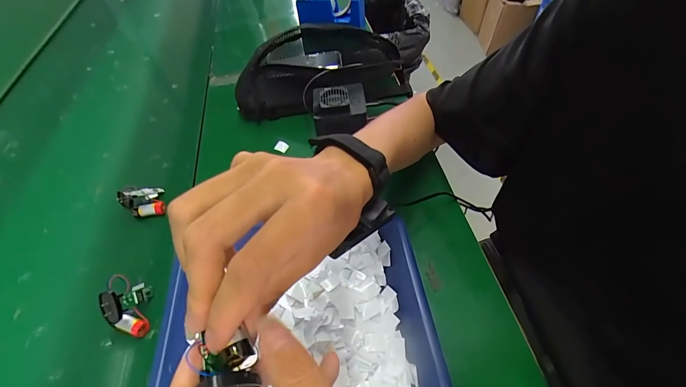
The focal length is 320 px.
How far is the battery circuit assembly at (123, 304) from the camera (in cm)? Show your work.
Edges: (124, 275), (124, 332)
True span ≈ 5.9 cm
Span in pixels = 332 - 275 = 57 px
Depth = focal length * true span / span in pixels = 320 * 5.9 / 57 = 33.1 cm
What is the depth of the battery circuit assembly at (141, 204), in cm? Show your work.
Edges: (118, 202), (164, 201)
True span ≈ 6.1 cm
Span in pixels = sqrt((164 - 118)^2 + (202 - 201)^2) = 46 px
Depth = focal length * true span / span in pixels = 320 * 6.1 / 46 = 42.4 cm
